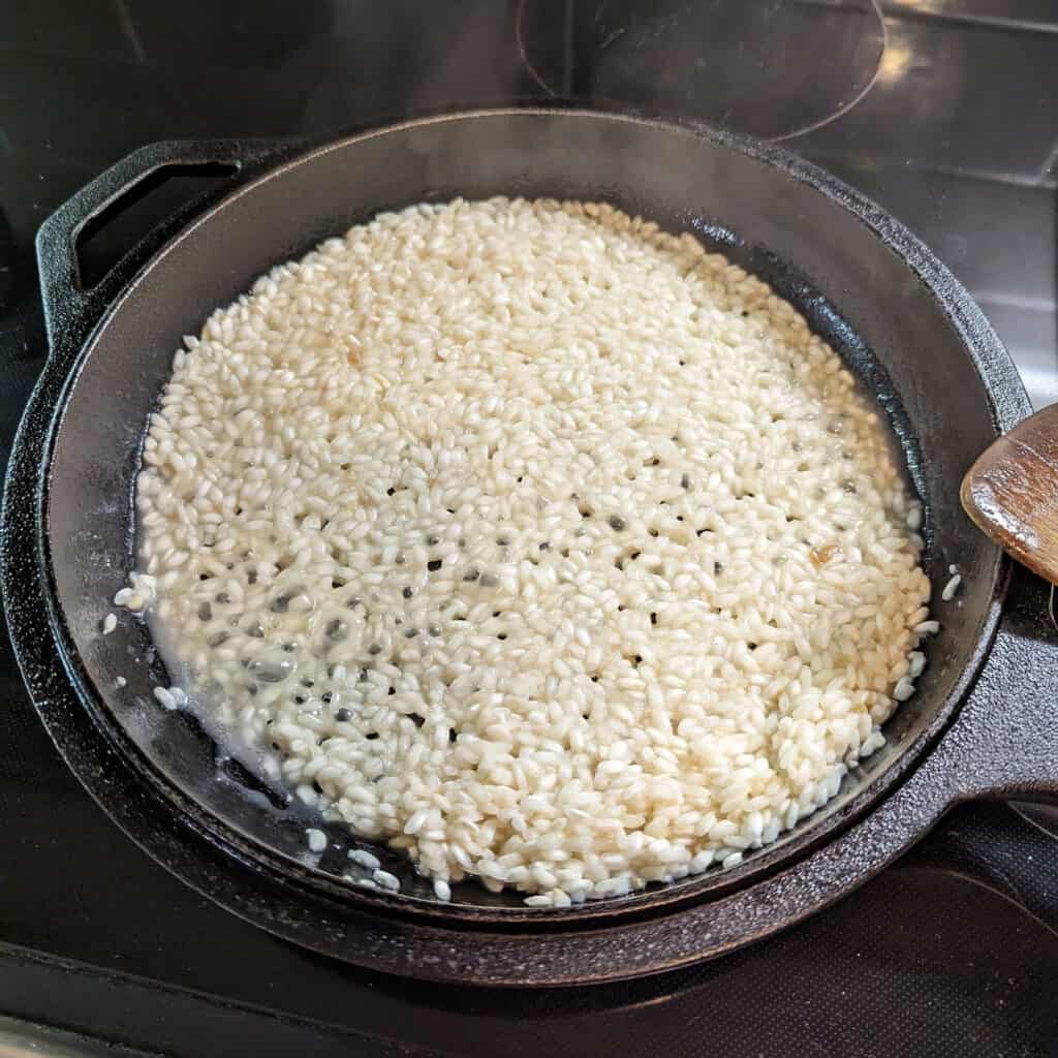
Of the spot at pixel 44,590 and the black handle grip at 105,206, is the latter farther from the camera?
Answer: yes
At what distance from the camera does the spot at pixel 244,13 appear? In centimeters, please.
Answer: 52.2 cm.
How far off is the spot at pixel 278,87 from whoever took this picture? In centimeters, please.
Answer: I'd say 50.2 cm.
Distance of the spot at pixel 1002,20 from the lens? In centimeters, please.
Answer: About 51.6 cm.
